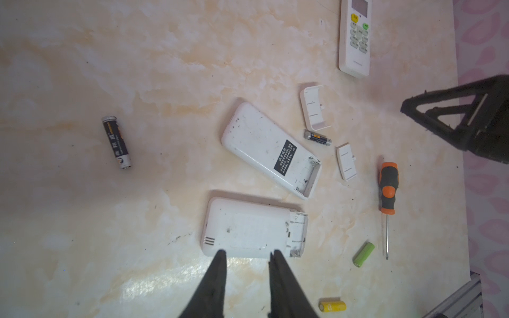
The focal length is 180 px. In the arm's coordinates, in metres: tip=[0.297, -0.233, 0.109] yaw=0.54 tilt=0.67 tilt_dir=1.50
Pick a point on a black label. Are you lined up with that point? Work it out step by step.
Black label: pixel (287, 154)
Spot straight below the gripper: (208, 221)
Error right in the picture: about 0.090 m
Error up in the picture: about 0.064 m
Picture right, in the arm's axes = (cos(yaw), sin(yaw)) = (cos(0.54), sin(0.54)) = (0.858, 0.514)
Picture up, in the arm's axes = (-sin(yaw), cos(yaw)) = (-0.514, 0.858)
Move = error right * picture right + error up * picture up = 0.090 * (0.858, 0.514) + 0.064 * (-0.514, 0.858) = (0.044, 0.101) m
Target = tip + move = (0.297, -0.233) + (0.044, 0.101) = (0.341, -0.132) m
Distance to move = sqrt(0.044^2 + 0.101^2) = 0.110 m
Lined up (within 0.02 m)? 0.110 >= 0.02, so no
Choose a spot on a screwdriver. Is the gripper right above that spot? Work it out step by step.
Screwdriver: pixel (389, 175)
Spot straight below the gripper: (208, 221)
Error right in the picture: about 0.290 m
Error up in the picture: about 0.038 m
Picture right, in the arm's axes = (cos(yaw), sin(yaw)) = (cos(0.54), sin(0.54)) = (0.858, 0.514)
Picture up, in the arm's axes = (-sin(yaw), cos(yaw)) = (-0.514, 0.858)
Move = error right * picture right + error up * picture up = 0.290 * (0.858, 0.514) + 0.038 * (-0.514, 0.858) = (0.229, 0.182) m
Target = tip + move = (0.297, -0.233) + (0.229, 0.182) = (0.526, -0.051) m
Distance to move = sqrt(0.229^2 + 0.182^2) = 0.293 m
Lined up (within 0.02 m)? 0.293 >= 0.02, so no
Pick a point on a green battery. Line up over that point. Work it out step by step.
Green battery: pixel (361, 256)
Spot straight below the gripper: (208, 221)
Error right in the picture: about 0.237 m
Error up in the picture: about -0.078 m
Picture right, in the arm's axes = (cos(yaw), sin(yaw)) = (cos(0.54), sin(0.54)) = (0.858, 0.514)
Picture up, in the arm's axes = (-sin(yaw), cos(yaw)) = (-0.514, 0.858)
Move = error right * picture right + error up * picture up = 0.237 * (0.858, 0.514) + (-0.078) * (-0.514, 0.858) = (0.243, 0.055) m
Target = tip + move = (0.297, -0.233) + (0.243, 0.055) = (0.540, -0.178) m
Distance to move = sqrt(0.243^2 + 0.055^2) = 0.249 m
Lined up before moving (within 0.02 m)? 0.249 >= 0.02, so no
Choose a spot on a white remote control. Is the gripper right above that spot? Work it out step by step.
White remote control: pixel (356, 30)
Spot straight below the gripper: (208, 221)
Error right in the picture: about 0.220 m
Error up in the picture: about 0.245 m
Picture right, in the arm's axes = (cos(yaw), sin(yaw)) = (cos(0.54), sin(0.54)) = (0.858, 0.514)
Picture up, in the arm's axes = (-sin(yaw), cos(yaw)) = (-0.514, 0.858)
Move = error right * picture right + error up * picture up = 0.220 * (0.858, 0.514) + 0.245 * (-0.514, 0.858) = (0.063, 0.323) m
Target = tip + move = (0.297, -0.233) + (0.063, 0.323) = (0.360, 0.090) m
Distance to move = sqrt(0.063^2 + 0.323^2) = 0.329 m
Lined up (within 0.02 m)? 0.329 >= 0.02, so no
